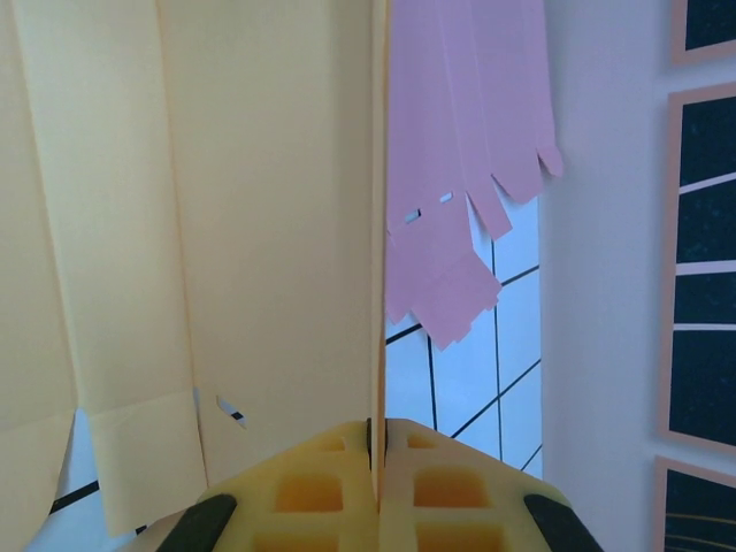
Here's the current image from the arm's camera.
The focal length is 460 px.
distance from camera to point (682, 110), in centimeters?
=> 39 centimeters
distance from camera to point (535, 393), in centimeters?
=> 47 centimeters
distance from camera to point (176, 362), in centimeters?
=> 18 centimeters
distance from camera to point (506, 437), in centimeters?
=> 42 centimeters
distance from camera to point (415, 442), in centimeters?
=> 8 centimeters
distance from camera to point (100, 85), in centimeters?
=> 15 centimeters
